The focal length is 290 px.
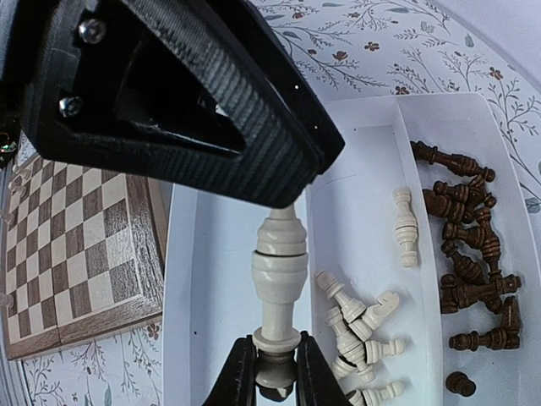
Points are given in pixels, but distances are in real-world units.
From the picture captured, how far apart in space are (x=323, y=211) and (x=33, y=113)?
195mm

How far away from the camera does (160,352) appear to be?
0.680 feet

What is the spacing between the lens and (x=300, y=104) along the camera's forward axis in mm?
92

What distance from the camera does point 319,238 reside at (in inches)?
8.34

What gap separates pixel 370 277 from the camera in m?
0.192

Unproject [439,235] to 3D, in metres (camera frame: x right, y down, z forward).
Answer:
(0.125, 0.026, 0.189)

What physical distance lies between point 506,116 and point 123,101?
31.0cm

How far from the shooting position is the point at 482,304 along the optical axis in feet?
0.528

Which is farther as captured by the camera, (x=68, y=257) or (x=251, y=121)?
(x=68, y=257)

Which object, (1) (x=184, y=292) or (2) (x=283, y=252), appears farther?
(1) (x=184, y=292)

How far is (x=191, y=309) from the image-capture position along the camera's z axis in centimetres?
21.4

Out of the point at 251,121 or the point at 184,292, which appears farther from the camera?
the point at 184,292

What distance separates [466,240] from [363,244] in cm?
7.9

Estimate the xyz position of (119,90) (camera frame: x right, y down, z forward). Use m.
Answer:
(-0.041, -0.030, 0.067)

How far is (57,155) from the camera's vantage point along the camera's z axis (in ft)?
0.211

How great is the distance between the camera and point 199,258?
0.751 ft

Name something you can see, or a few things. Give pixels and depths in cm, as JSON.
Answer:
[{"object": "white two-compartment plastic tray", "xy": [359, 190], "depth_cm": 21.8}]

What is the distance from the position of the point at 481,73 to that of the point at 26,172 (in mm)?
601
